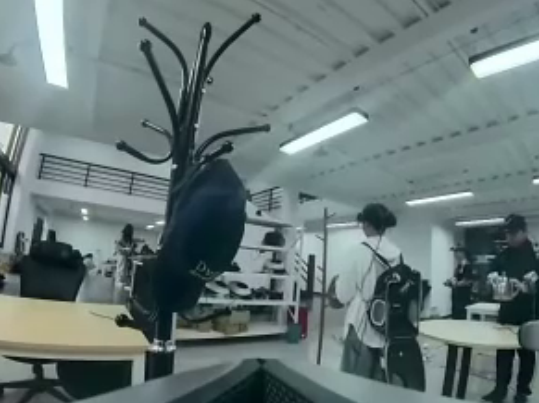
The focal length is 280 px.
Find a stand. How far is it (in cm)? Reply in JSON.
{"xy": [184, 158], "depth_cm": 56.1}
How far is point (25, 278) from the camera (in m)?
1.70
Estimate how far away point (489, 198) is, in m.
4.80
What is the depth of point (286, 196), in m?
4.88
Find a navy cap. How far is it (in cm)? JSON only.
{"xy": [206, 226], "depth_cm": 43.6}
